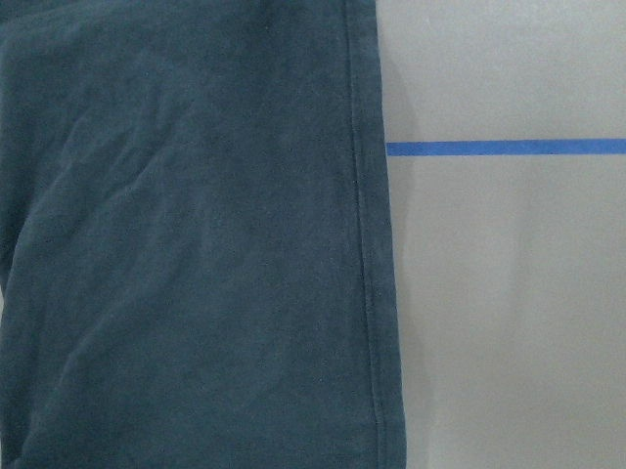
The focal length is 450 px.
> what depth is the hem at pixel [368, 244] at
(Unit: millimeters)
I'd say 324 millimeters.
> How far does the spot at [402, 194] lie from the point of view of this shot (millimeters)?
322 millimeters, roughly.
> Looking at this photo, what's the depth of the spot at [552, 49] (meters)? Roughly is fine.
Around 0.30 meters.
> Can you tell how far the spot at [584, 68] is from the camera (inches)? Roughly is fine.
Approximately 11 inches.
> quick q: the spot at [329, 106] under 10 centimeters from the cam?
No.
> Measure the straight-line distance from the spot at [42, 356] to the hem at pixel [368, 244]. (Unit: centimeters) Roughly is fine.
Estimated: 29 centimeters.
